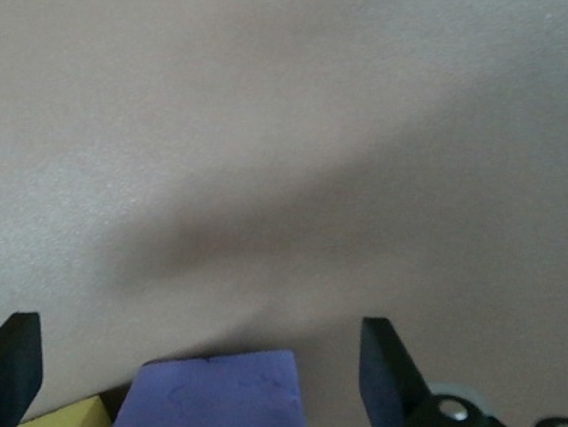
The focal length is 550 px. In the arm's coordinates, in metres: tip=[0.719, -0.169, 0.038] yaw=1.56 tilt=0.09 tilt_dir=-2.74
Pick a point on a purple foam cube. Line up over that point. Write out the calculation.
Purple foam cube: at (204, 413)
Spot straight below the gripper: (212, 303)
Error right in the image ≈ -0.001 m
Error up in the image ≈ -0.024 m
Image right, in the arm's axes = (cos(yaw), sin(yaw)) = (cos(1.56), sin(1.56)) = (0.011, 1.000)
Image up, in the arm's axes = (-sin(yaw), cos(yaw)) = (-1.000, 0.011)
Move = error right × image right + error up × image up = -0.001 × (0.011, 1.000) + (-0.024) × (-1.000, 0.011) = (0.024, -0.001) m
Target = tip + move = (0.719, -0.169) + (0.024, -0.001) = (0.743, -0.170) m
Length of the move = √(0.024² + (-0.001)²) = 0.024 m
Lined up to begin with (within 0.02 m)? 0.024 ≥ 0.02, so no
